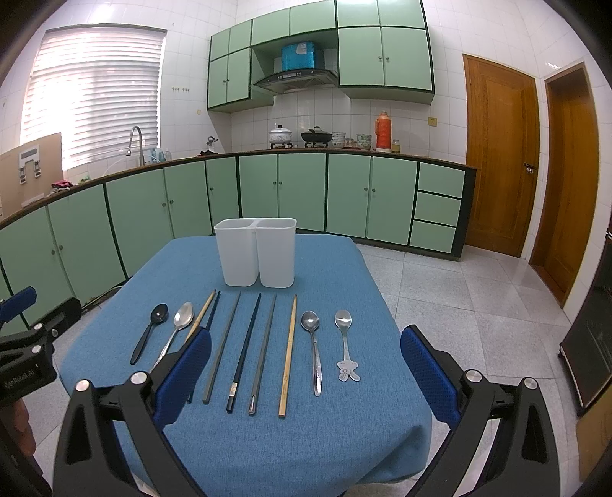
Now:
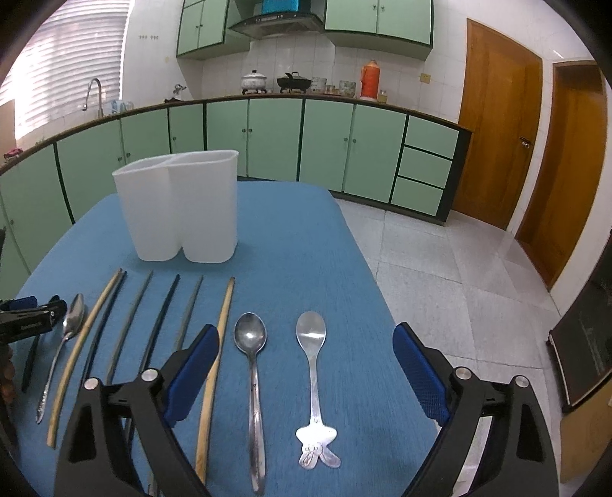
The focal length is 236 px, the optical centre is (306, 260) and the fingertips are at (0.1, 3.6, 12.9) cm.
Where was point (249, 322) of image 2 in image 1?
[309, 315]
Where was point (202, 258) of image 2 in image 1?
[273, 284]
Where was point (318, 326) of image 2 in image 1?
[347, 316]
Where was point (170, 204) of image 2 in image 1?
[256, 251]
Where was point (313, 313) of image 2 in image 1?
[343, 310]
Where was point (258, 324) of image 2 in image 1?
[314, 316]
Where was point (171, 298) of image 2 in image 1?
[258, 306]
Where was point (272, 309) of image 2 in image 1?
[320, 310]
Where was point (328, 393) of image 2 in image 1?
[353, 347]
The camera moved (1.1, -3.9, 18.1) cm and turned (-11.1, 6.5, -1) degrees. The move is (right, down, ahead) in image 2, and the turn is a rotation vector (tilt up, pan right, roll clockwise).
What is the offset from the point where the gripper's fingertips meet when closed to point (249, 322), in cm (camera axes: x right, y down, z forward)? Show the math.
In image 1: (309, 315)
Lens distortion: small
Without the rotation = (309, 315) rotated by (11.1, -6.5, 1) degrees = (282, 268)
Parallax in y = 268 - 322 = -54 px
Pixels from centre = 268 - 260 = 8 px
Depth = (focal length × move down - pixels from centre × move ahead) / parallax = (236 × (-3.9) - 8 × 18.1) / (-54) = (-920.4 - 144.8) / (-54) = -1065.2 / (-54) = 19.7 cm
Right of the camera ≈ -4.9 cm
Down from the camera ≈ 5.4 cm
From the fingertips = (right, down, depth) - fingertips = (-4.9, 5.4, 19.7) - (0.1, 3.6, 12.9) = (-5.0, 1.8, 6.8) cm
Between the fingers? no
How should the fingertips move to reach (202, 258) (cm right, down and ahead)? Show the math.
In image 1: (273, 284)
Lens distortion: too large to triangulate
Depth by eye ≈ 26.1 cm
Right of the camera ≈ -12.3 cm
Down from the camera ≈ -0.2 cm
From the fingertips = (right, down, depth) - fingertips = (-12.3, -0.2, 26.1) - (0.1, 3.6, 12.9) = (-12.4, -3.8, 13.2) cm
Between the fingers? no
